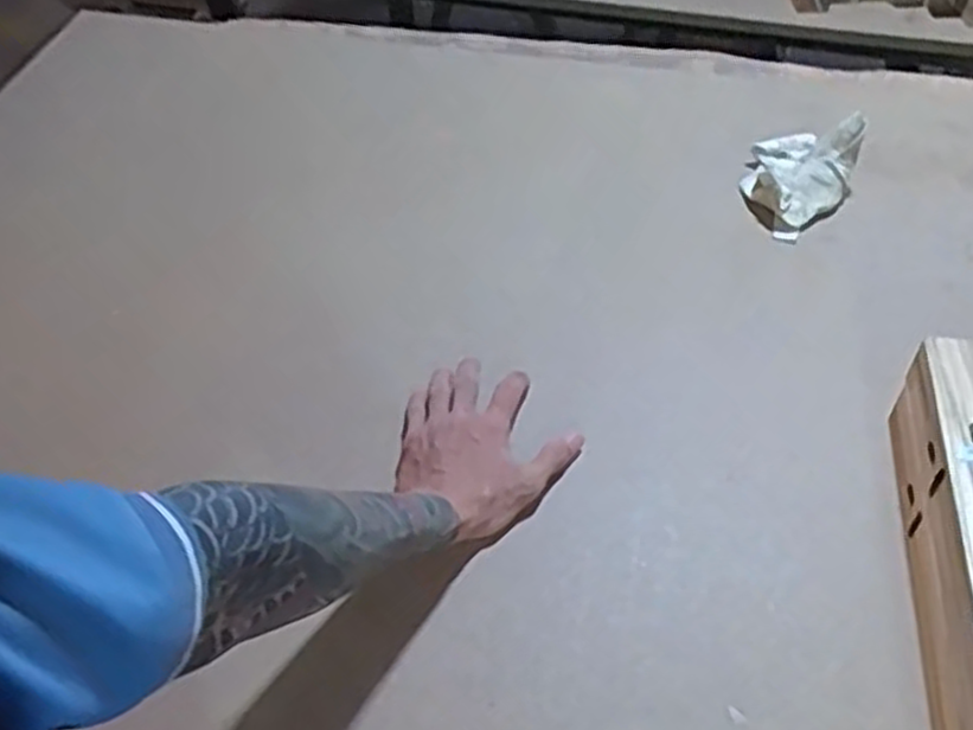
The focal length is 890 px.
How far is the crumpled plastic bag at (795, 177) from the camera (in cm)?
84.3
